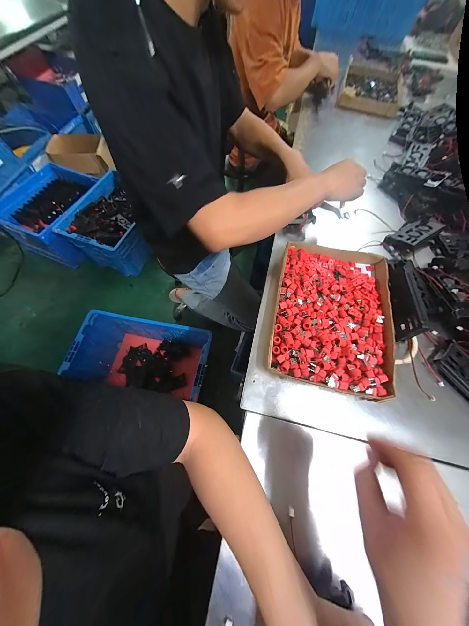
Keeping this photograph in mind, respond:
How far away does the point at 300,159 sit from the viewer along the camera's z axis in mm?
487

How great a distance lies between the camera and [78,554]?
0.587ft

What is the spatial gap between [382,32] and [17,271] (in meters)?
2.63

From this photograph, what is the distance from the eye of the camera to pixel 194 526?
384 mm

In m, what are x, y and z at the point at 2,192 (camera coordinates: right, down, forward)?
(-1.410, -0.731, 1.204)

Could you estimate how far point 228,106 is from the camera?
2.063 ft

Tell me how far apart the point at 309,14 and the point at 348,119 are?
918 mm

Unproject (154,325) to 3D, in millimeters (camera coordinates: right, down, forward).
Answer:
(-386, 61, 952)

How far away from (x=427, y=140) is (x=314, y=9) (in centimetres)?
115.1

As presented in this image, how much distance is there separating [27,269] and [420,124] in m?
2.13

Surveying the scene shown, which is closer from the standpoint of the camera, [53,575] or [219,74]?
[53,575]

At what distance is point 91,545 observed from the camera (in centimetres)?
19.1

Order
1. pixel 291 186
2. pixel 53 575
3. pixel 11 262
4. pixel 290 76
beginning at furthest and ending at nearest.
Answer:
pixel 11 262 → pixel 290 76 → pixel 291 186 → pixel 53 575

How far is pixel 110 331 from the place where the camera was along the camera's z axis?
105.5 cm

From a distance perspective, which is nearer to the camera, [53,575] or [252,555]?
[53,575]

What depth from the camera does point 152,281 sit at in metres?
1.33

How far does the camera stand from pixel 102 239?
1112 mm

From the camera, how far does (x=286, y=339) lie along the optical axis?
1.230 ft

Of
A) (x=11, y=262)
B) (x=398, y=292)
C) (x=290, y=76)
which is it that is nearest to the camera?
(x=398, y=292)

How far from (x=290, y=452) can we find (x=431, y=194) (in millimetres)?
763

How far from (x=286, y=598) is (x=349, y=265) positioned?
54.9 cm

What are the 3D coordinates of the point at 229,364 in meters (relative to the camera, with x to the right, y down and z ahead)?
(-0.020, 0.222, 0.854)

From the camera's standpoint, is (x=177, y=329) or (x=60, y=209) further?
(x=60, y=209)
